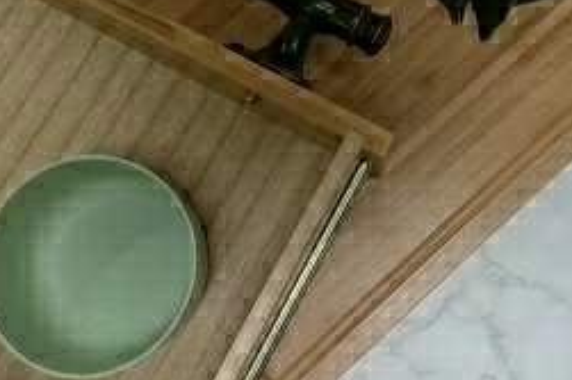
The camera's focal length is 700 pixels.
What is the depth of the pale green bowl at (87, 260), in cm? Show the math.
Real span ~ 11.5 cm
Edge pixels: (13, 191), (163, 340)
Apparent span = sqrt((163 - 13)**2 + (340 - 191)**2) = 211 px
Distance = focal length * real span / apparent span = 700 * 11.5 / 211 = 38.2 cm
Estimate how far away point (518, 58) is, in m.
0.44
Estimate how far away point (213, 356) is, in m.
0.40
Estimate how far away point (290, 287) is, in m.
0.35
